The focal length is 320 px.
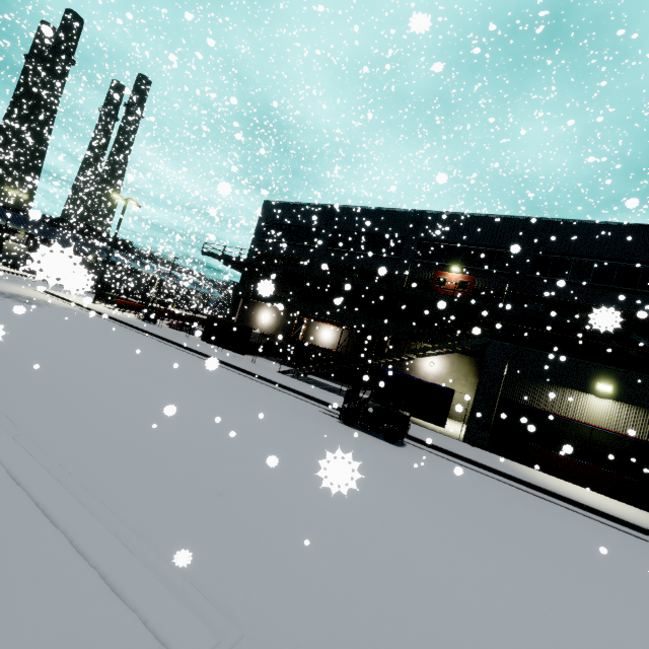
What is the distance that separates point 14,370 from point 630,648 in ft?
44.0

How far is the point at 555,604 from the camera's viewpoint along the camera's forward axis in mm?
5148

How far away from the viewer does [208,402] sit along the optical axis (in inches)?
416

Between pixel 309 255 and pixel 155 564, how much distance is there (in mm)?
28485

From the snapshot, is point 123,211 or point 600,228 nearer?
point 600,228

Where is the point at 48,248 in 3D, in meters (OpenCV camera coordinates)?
(-1.15, -0.32, 1.36)

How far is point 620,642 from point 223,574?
578cm

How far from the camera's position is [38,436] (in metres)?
5.65

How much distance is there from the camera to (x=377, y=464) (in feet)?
30.3

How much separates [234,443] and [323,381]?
1529 cm

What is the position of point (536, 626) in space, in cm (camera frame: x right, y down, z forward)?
(297, 421, 453)

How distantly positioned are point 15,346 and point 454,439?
17.2 meters

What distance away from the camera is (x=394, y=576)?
15.4 ft

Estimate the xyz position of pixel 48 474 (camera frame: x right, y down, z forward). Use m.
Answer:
(-3.64, 1.97, 4.27)

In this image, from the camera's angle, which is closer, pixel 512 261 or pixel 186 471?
pixel 186 471

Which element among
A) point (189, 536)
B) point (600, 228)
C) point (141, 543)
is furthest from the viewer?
point (600, 228)

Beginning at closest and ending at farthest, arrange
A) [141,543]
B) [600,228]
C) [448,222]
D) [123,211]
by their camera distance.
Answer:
[141,543] → [600,228] → [448,222] → [123,211]

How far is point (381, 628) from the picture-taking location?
3.73 metres

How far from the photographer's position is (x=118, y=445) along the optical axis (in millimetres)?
6129

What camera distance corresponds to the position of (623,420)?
12930mm

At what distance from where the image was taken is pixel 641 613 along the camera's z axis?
5.62 meters

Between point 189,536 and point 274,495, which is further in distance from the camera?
point 274,495

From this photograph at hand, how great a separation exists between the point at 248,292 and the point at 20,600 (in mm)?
29571
